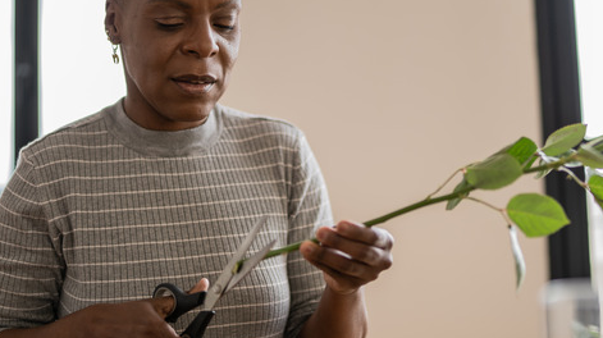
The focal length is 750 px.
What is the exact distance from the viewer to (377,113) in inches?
90.3

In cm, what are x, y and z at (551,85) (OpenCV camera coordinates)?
(69, -23, 203)

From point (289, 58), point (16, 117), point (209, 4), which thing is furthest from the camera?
point (16, 117)

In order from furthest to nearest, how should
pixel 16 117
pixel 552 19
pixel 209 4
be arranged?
pixel 16 117 > pixel 552 19 > pixel 209 4

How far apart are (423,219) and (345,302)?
42.7 inches

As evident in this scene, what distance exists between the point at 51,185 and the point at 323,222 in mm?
459

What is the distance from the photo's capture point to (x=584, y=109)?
205 centimetres

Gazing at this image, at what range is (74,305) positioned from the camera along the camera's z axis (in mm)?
1178

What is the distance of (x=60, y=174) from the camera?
122 cm

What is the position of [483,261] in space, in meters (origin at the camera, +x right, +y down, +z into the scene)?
(0.51, 0.26, 2.07)

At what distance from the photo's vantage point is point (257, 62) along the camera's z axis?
8.51 feet

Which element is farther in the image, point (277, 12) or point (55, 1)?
point (55, 1)

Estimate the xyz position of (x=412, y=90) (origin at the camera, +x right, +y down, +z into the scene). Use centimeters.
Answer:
(33, -23, 223)

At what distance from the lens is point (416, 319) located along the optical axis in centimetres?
219

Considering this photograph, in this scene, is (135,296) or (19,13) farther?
(19,13)

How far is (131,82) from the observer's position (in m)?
1.30

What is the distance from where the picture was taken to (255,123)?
4.55 ft

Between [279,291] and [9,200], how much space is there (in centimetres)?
45

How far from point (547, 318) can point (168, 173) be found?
845 mm

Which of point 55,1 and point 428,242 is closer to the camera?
point 428,242

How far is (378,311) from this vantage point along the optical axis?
2266mm

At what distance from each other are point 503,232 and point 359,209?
0.47 meters

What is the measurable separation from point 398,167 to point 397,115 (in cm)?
15
